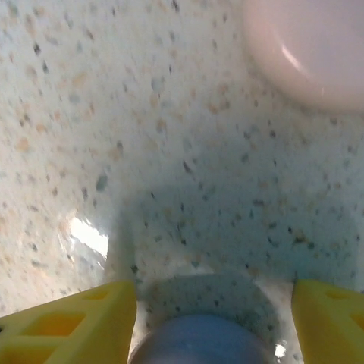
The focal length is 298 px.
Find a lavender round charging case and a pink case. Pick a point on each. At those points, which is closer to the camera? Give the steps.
Lavender round charging case: pixel (201, 343), depth: about 8.2 cm
Pink case: pixel (345, 45), depth: about 5.8 cm
Depths: 5.8 < 8.2
Closer: pink case
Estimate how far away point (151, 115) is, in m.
0.084
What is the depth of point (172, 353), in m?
0.080
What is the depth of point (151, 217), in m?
0.091
